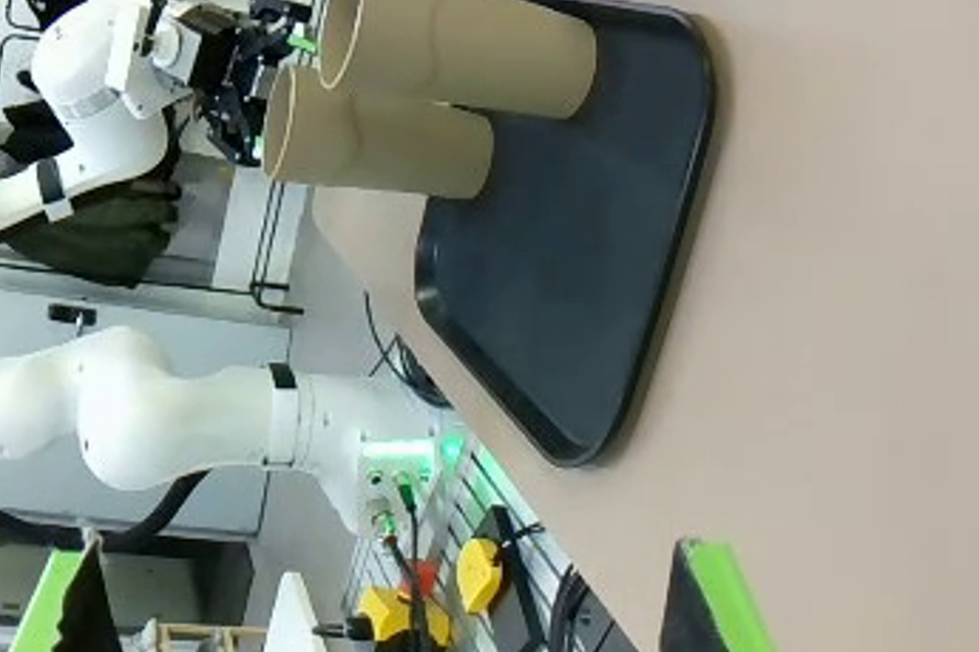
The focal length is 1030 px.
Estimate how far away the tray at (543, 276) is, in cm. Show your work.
True size ≈ 26.4 cm
Edges: (500, 404), (628, 4)
Size in pixels = sqrt((628 - 500)^2 + (404 - 4)^2) = 420 px
Depth = focal length * true size / size in pixels = 1030 * 26.4 / 420 = 64.7 cm
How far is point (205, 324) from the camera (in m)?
4.468
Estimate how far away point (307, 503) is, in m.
4.060
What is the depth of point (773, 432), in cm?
42.7
